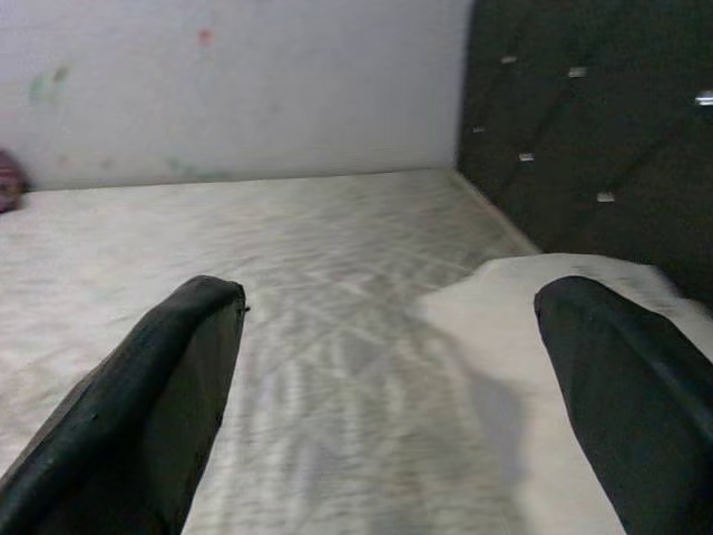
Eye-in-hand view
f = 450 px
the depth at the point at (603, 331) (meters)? 0.080 m
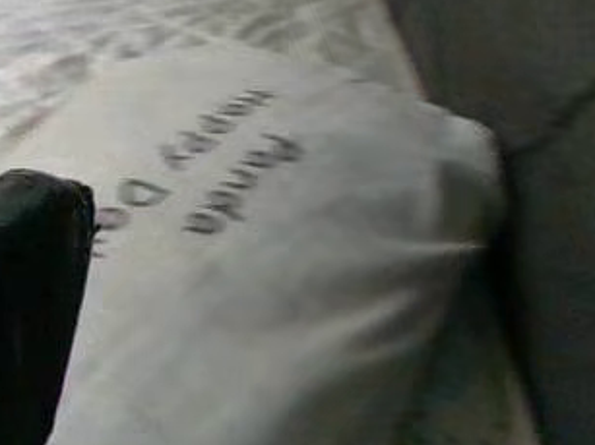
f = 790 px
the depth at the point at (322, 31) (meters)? 0.829 m
